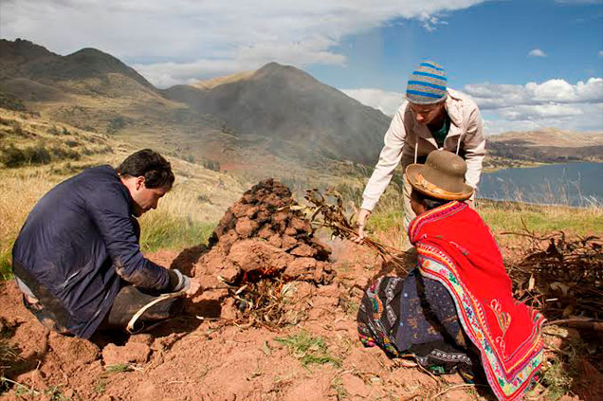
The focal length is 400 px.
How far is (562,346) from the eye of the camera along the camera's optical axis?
3094mm

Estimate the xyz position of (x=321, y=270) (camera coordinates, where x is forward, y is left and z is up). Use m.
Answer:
(3.78, -0.19, -0.66)

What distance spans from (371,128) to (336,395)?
56.0 meters

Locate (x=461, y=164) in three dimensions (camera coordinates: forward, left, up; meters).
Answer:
(2.38, -0.95, 0.21)

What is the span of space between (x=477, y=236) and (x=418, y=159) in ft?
4.79

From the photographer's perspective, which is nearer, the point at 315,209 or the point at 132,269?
the point at 132,269

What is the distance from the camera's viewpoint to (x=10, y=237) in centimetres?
425

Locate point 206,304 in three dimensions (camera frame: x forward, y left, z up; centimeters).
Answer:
(364, 87, -95)

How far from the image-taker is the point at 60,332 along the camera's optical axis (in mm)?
2820

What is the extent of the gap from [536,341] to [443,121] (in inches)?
69.3

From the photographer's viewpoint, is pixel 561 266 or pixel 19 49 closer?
pixel 561 266

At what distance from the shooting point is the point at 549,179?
10.2 meters

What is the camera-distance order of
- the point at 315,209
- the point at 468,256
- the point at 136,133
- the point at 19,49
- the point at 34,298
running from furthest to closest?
the point at 19,49
the point at 136,133
the point at 315,209
the point at 34,298
the point at 468,256

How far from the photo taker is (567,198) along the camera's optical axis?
27.8ft

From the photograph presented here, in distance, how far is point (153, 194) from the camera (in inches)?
115

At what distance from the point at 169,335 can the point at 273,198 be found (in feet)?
5.34

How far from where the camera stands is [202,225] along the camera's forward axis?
6.77 m

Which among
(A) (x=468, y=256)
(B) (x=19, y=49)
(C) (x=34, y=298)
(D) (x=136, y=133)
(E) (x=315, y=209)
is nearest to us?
(A) (x=468, y=256)

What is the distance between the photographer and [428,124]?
3.33 meters

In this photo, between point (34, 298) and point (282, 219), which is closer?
point (34, 298)

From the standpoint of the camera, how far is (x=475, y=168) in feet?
11.3

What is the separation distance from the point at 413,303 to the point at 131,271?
192 centimetres

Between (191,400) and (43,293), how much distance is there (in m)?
1.26
